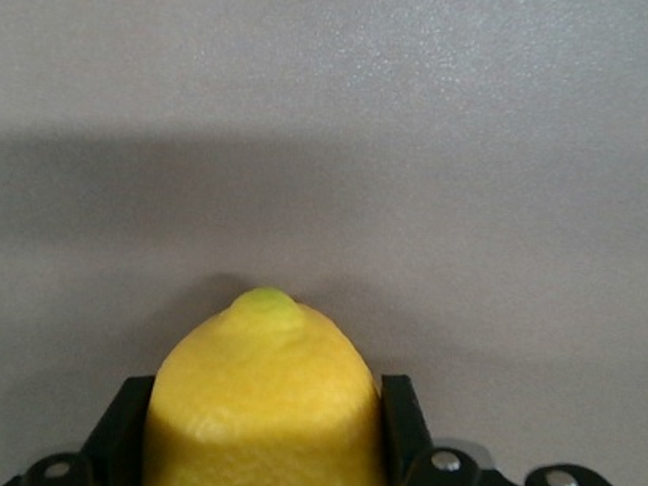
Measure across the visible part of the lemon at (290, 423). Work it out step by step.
Actual size ≈ 5.0 cm
Edges: (147, 423), (379, 423)
Apparent size = 379 − 147 = 232 px
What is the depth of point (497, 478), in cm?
11.6
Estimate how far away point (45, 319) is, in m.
0.172
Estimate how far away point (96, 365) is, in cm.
17.4
